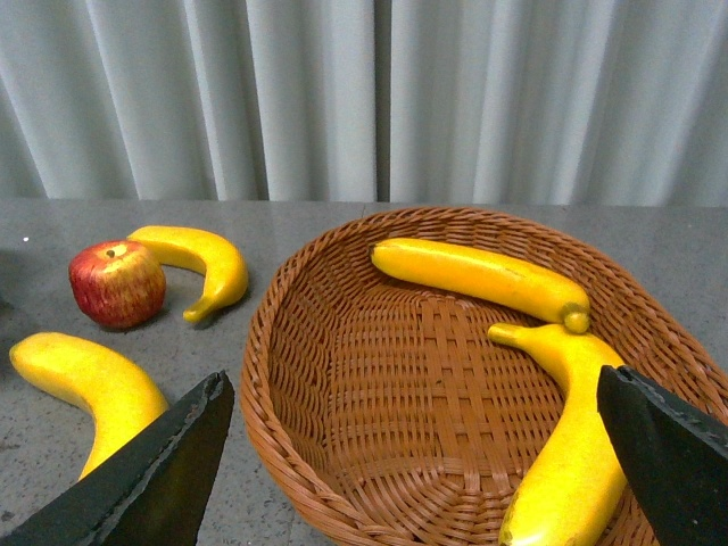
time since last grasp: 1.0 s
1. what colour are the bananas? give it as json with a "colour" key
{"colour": "yellow"}
2. Tell me the distance from the viewpoint to the loose apple near [115, 283]. Tell me briefly.
360 millimeters or so.
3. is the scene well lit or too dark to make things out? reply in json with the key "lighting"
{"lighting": "well lit"}
4. camera to point [51, 283] distance pls
Answer in a sentence.
I'd estimate 455 millimeters.
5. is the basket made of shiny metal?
no, it's brown wicker
6. Are the camera and point [696, 314] more than 570 millimeters apart? True or false?
False
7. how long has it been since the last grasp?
1.0 s
